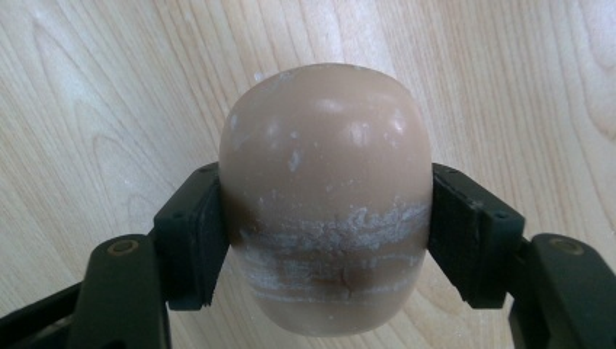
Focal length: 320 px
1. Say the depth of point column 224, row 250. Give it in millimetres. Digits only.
81
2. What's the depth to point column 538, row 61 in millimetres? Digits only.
137
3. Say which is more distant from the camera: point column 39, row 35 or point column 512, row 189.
point column 512, row 189
